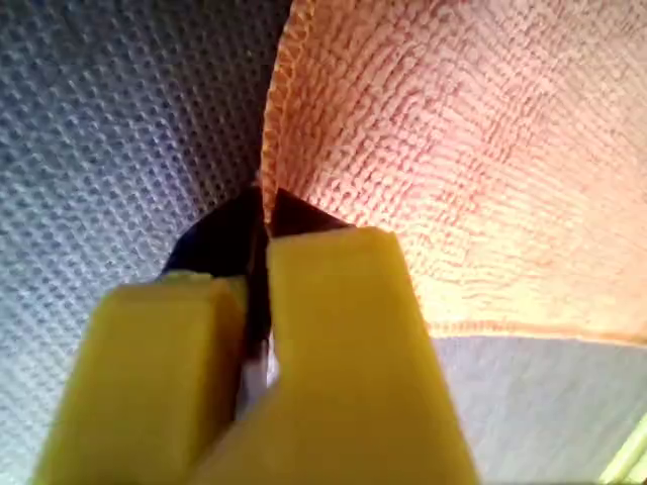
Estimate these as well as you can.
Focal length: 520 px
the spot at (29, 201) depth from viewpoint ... 9.4cm
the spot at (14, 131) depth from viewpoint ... 8.7cm
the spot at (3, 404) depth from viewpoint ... 11.4cm
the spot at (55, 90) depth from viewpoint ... 8.5cm
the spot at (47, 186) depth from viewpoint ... 9.4cm
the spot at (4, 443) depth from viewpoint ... 11.9cm
